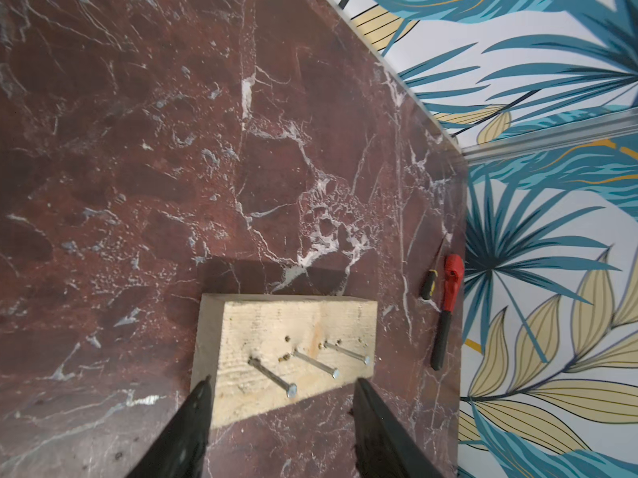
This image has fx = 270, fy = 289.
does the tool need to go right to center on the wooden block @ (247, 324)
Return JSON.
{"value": false}

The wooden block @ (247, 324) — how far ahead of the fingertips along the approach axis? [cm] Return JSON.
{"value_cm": 8.6}

